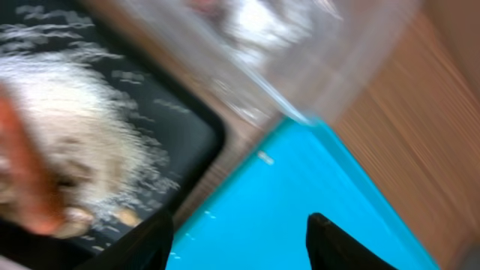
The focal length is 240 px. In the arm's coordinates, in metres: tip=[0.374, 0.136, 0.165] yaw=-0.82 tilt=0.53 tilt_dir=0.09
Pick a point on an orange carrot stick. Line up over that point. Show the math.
Orange carrot stick: pixel (39, 198)
Going straight down, the gripper lands at: (184, 161)
Gap right in the image ≈ -0.119 m
Gap up in the image ≈ -0.025 m
Image right, in the arm's axes = (cos(yaw), sin(yaw)) = (cos(-0.82), sin(-0.82)) = (0.682, -0.731)
Image up, in the arm's axes = (-sin(yaw), cos(yaw)) = (0.731, 0.682)
Move = gap right × image right + gap up × image up = -0.119 × (0.682, -0.731) + (-0.025) × (0.731, 0.682) = (-0.099, 0.070) m
Goal = tip + move = (0.374, 0.136) + (-0.099, 0.070) = (0.275, 0.206) m
Length of the move = √((-0.099)² + 0.070²) = 0.121 m
Lined up before the move (within 0.02 m)? 0.121 ≥ 0.02, so no
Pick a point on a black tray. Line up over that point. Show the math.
Black tray: pixel (187, 130)
Going straight down, the gripper lands at: (184, 161)
Gap right in the image ≈ 0.003 m
Gap up in the image ≈ 0.031 m
Image right, in the arm's axes = (cos(yaw), sin(yaw)) = (cos(-0.82), sin(-0.82)) = (0.682, -0.731)
Image up, in the arm's axes = (-sin(yaw), cos(yaw)) = (0.731, 0.682)
Move = gap right × image right + gap up × image up = 0.003 × (0.682, -0.731) + 0.031 × (0.731, 0.682) = (0.025, 0.019) m
Goal = tip + move = (0.374, 0.136) + (0.025, 0.019) = (0.399, 0.155) m
Length of the move = √(0.025² + 0.019²) = 0.031 m
Lined up before the move (within 0.02 m)? 0.031 ≥ 0.02, so no
